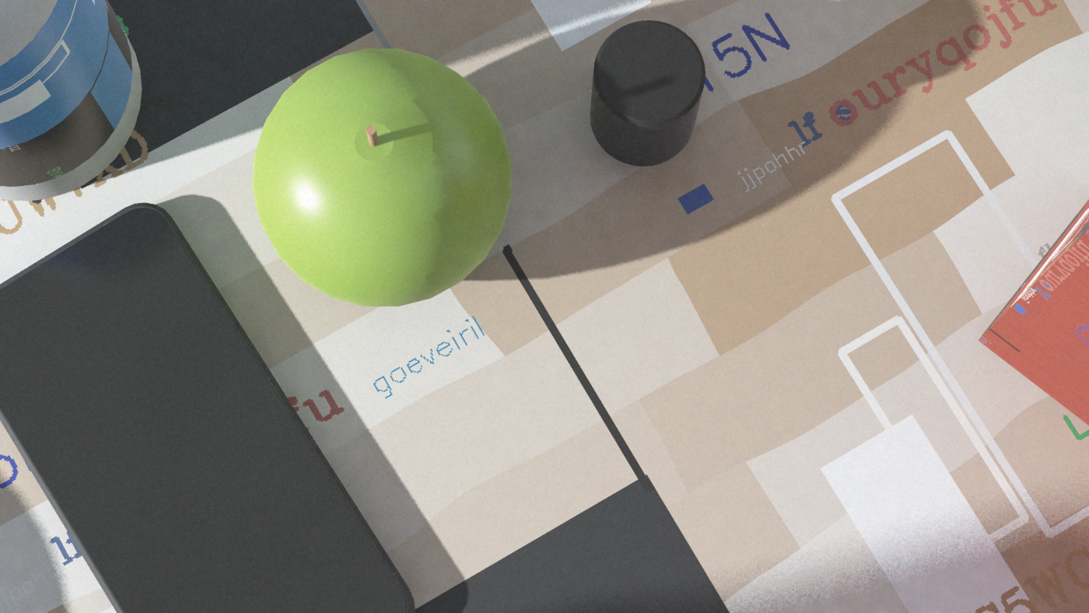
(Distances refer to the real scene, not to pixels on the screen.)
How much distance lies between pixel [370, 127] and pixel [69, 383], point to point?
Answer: Best guess: 12.4 cm.
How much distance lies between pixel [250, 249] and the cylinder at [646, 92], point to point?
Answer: Best guess: 12.5 cm.
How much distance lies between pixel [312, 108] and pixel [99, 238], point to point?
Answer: Best guess: 8.7 cm.
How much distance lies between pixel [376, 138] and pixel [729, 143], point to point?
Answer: Best guess: 12.3 cm.
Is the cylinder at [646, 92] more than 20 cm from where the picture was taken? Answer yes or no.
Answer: Yes
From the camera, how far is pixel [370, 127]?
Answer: About 52.5 cm.
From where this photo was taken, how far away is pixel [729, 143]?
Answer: Looks like 60.4 cm.
